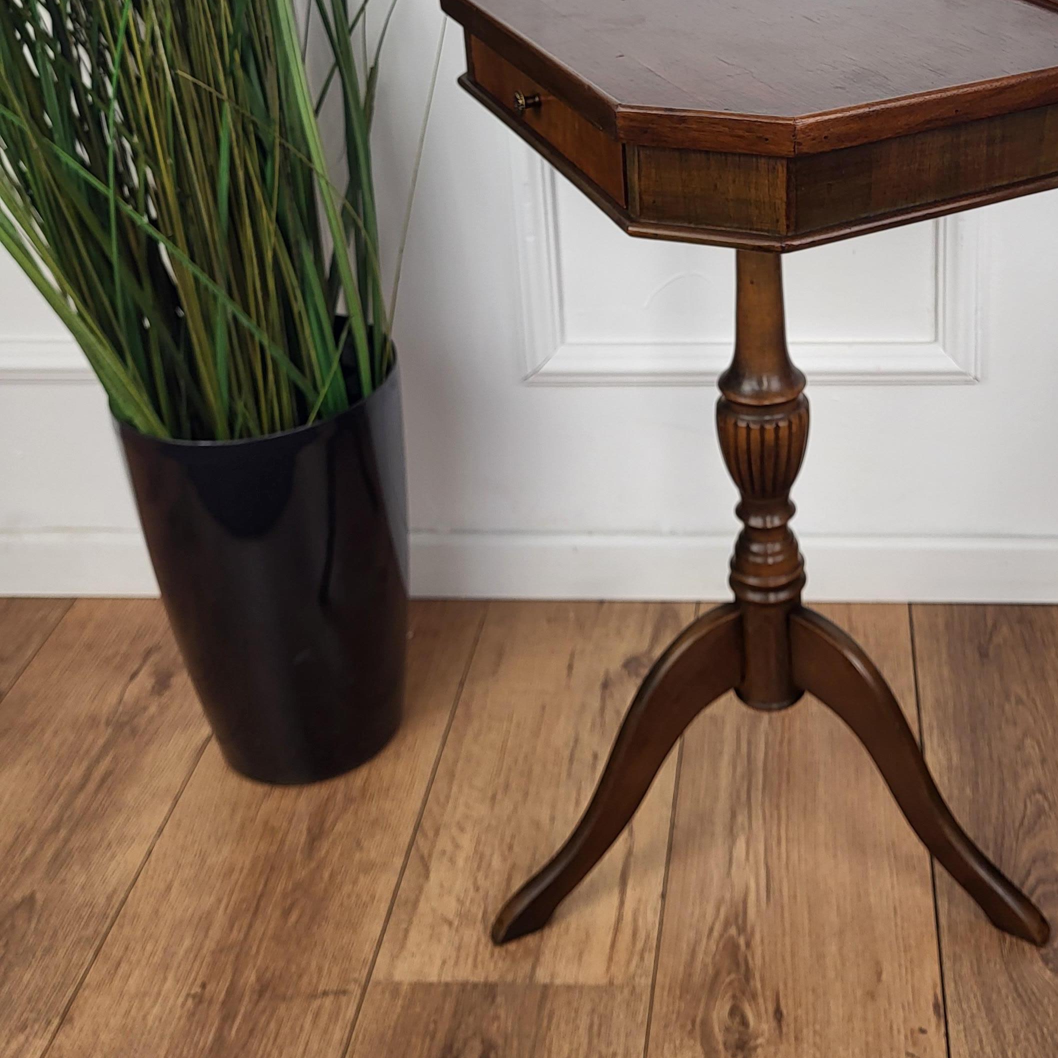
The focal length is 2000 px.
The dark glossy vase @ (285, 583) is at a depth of one hundred fifty-seven centimetres.
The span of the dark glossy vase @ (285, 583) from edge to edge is nineteen centimetres.
